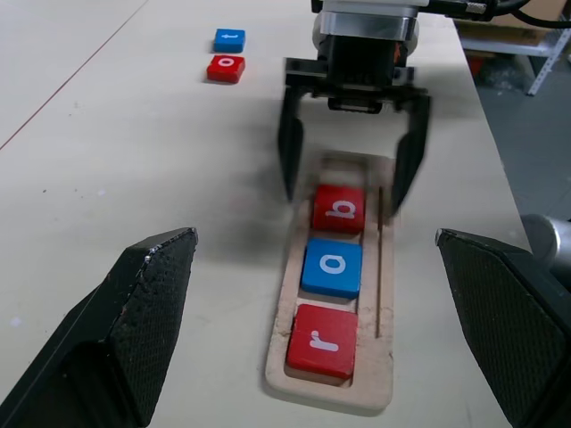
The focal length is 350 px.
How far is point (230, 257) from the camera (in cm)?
21.0
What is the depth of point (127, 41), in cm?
38.8
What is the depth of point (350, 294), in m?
0.19
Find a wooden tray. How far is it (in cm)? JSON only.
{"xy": [368, 390], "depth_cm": 16.3}
